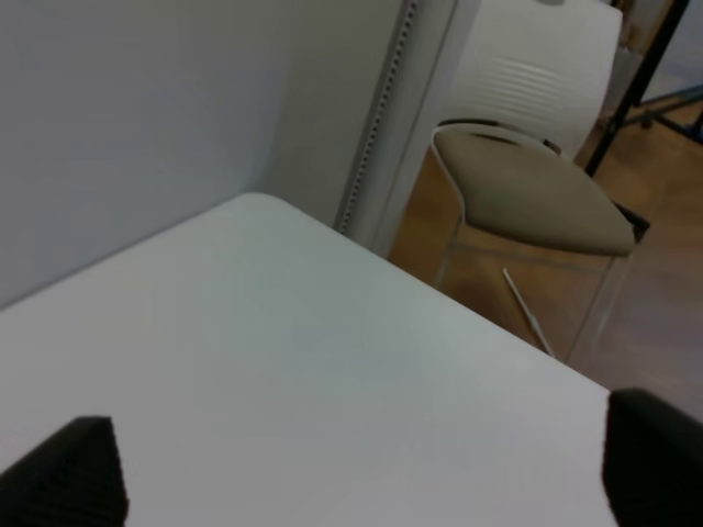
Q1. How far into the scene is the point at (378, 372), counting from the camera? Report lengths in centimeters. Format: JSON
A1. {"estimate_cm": 41.2}

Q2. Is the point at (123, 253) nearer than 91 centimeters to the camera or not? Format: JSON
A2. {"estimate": true}

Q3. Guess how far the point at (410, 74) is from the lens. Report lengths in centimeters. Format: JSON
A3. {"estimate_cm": 66.6}

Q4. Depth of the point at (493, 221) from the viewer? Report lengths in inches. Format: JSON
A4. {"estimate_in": 41.6}

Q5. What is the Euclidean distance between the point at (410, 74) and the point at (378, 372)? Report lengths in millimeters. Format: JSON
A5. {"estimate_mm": 364}

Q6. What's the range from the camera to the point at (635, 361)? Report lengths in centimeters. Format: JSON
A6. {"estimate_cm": 156.6}

